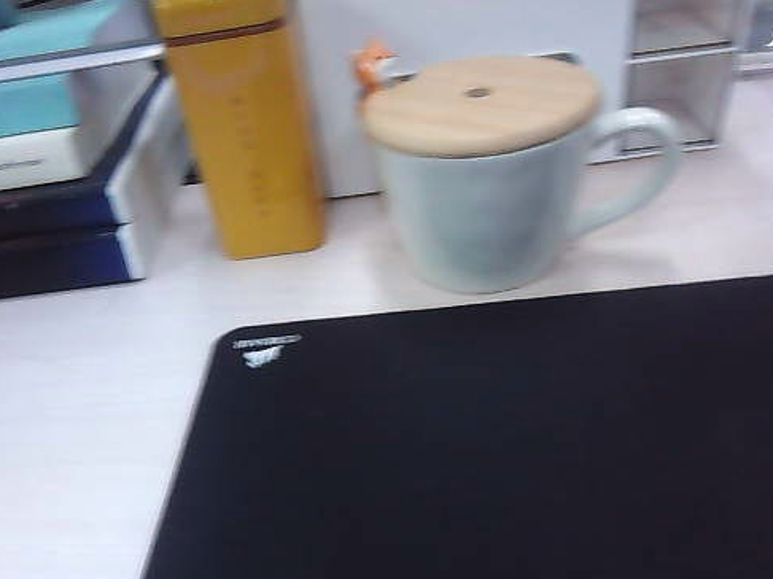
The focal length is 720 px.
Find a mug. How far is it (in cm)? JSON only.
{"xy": [482, 223], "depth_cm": 30.9}
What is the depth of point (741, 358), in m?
0.28
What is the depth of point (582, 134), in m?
0.30
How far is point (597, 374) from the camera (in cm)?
28.4
